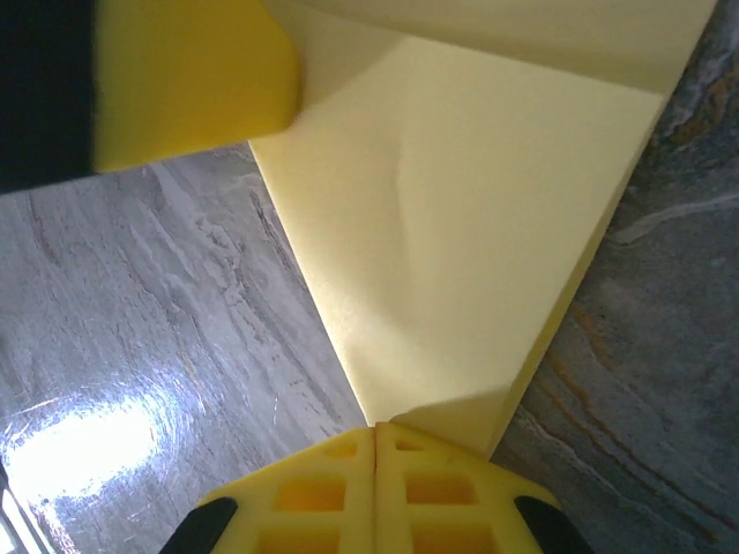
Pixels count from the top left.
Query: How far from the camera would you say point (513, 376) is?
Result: That's 76 millimetres.
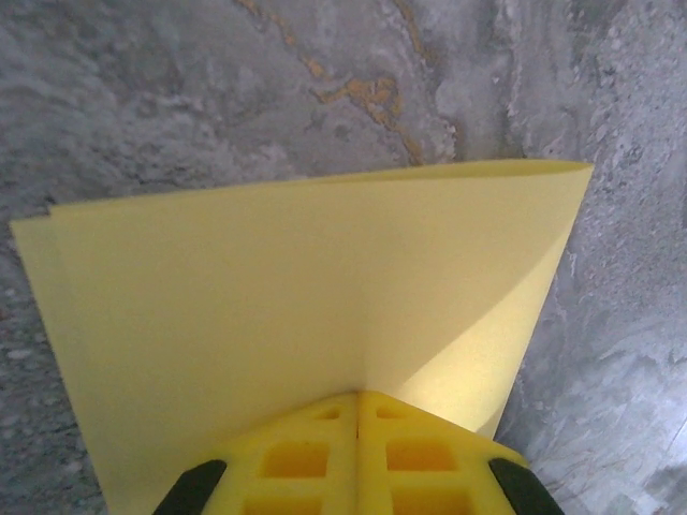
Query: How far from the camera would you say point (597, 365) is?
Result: That's 164 millimetres.
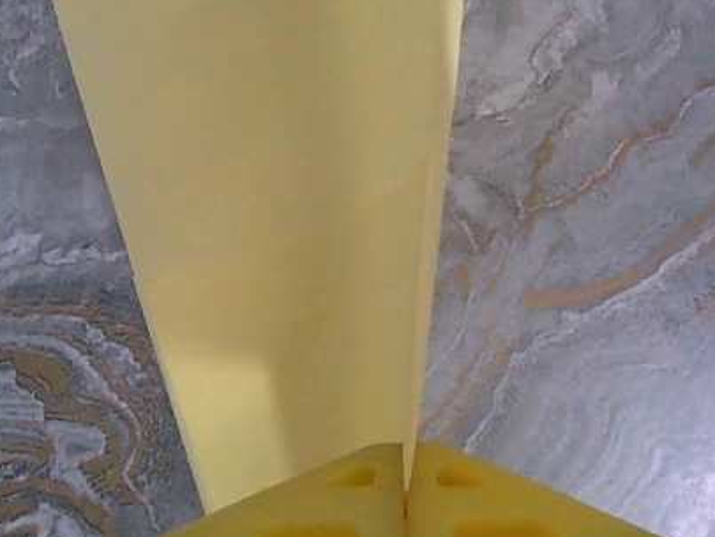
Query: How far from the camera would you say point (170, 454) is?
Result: That's 105 millimetres.
